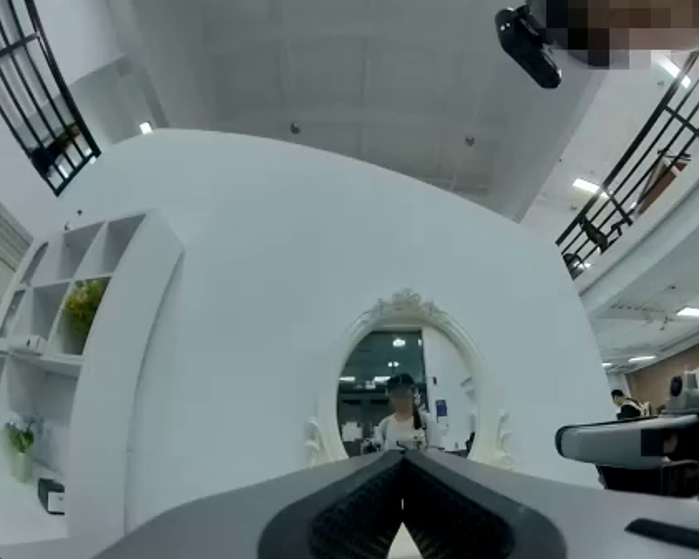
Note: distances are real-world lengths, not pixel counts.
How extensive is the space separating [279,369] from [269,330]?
146 mm

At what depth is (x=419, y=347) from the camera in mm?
801

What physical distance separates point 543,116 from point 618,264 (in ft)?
8.67

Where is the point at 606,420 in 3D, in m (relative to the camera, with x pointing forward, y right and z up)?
(0.551, 0.983, -0.514)

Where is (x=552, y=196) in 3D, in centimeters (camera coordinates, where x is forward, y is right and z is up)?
(403.6, 395.4, 186.7)

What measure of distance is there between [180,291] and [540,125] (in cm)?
490.0

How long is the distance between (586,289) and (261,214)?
3.38 m

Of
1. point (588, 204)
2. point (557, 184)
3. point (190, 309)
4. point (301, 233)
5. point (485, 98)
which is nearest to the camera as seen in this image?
point (190, 309)

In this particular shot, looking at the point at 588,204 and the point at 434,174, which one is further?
the point at 434,174

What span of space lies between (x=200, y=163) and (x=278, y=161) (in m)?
0.58

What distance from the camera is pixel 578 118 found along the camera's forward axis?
2531mm

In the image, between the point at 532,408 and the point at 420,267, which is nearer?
the point at 532,408

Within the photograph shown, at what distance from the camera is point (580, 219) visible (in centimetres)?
257.6

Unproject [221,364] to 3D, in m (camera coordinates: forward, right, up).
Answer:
(0.799, -0.445, -0.273)

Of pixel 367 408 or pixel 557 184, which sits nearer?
pixel 367 408

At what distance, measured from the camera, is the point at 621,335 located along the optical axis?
246.1 cm

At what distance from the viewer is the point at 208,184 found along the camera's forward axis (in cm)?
142.5

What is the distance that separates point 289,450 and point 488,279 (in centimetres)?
97.5

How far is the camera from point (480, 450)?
21.64 inches

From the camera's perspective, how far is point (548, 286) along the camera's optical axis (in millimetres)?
930

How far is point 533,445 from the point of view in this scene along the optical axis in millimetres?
550

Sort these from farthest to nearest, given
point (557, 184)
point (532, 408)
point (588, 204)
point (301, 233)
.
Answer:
point (557, 184) → point (588, 204) → point (301, 233) → point (532, 408)

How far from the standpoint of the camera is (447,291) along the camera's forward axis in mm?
918
